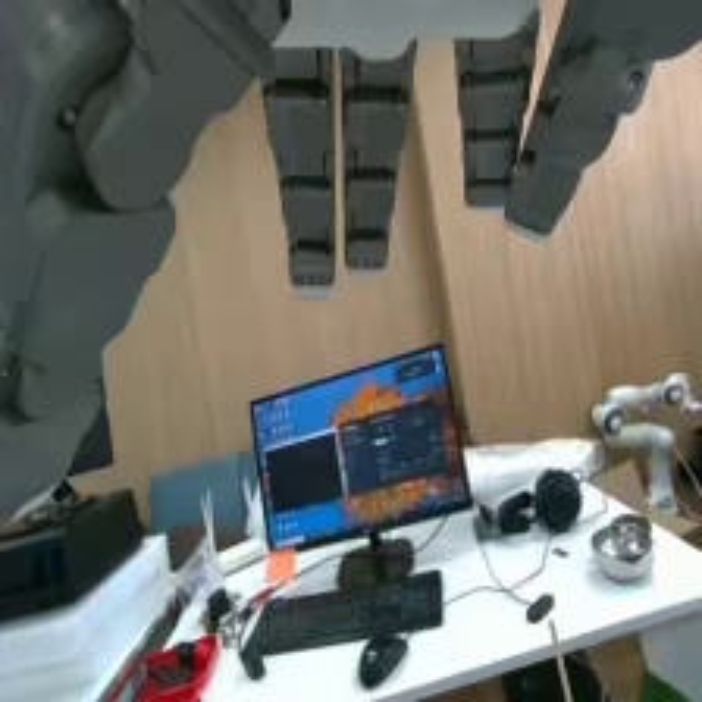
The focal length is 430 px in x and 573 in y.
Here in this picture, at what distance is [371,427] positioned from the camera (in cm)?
113.4

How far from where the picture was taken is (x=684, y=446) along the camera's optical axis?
8.975 feet

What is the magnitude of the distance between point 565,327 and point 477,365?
1.861 feet

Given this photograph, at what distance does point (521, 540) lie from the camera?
1059mm

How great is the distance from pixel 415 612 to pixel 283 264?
2.226 metres

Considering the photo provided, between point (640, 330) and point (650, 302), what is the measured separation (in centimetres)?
15.4

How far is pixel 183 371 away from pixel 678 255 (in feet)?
10.917

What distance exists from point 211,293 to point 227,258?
0.203 m

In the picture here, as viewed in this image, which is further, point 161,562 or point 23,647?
point 161,562

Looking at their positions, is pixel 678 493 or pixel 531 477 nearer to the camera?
pixel 531 477

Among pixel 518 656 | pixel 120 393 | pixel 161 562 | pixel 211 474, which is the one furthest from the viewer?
pixel 120 393

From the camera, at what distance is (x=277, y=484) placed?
1.168 metres

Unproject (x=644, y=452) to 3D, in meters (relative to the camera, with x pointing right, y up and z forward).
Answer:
(1.757, -0.476, 2.596)

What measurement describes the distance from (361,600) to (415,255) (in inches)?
83.19

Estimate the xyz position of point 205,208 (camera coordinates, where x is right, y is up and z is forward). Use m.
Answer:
(-1.011, 0.714, 2.879)

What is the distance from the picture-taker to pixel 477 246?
2.598m

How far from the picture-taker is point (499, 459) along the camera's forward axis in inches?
46.21

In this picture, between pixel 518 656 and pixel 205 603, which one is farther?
pixel 205 603

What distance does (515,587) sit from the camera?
2.958 ft

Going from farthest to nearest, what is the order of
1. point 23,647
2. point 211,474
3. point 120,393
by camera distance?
point 120,393 > point 211,474 > point 23,647

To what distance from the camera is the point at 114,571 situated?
1160 millimetres

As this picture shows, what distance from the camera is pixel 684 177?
281.9 cm

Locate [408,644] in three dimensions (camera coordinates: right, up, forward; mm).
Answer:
(104, -435, 836)
